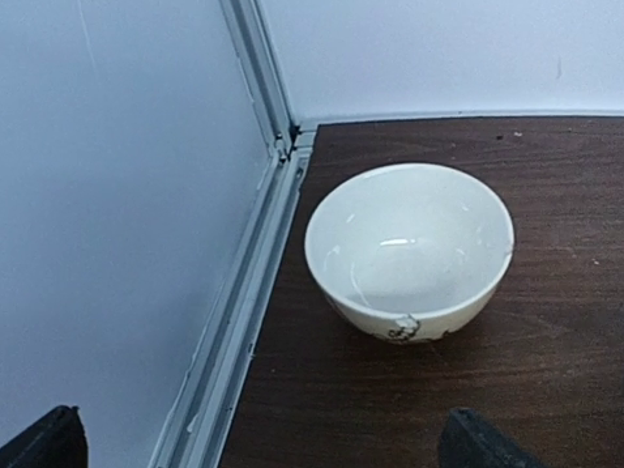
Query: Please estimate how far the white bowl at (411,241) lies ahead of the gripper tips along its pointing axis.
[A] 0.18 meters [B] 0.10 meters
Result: [A] 0.18 meters
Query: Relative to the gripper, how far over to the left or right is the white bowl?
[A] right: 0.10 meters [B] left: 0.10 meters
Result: [A] right: 0.10 meters
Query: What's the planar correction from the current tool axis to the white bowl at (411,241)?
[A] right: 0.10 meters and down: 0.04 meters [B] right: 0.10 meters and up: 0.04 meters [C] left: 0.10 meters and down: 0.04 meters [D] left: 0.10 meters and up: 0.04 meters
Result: [A] right: 0.10 meters and down: 0.04 meters
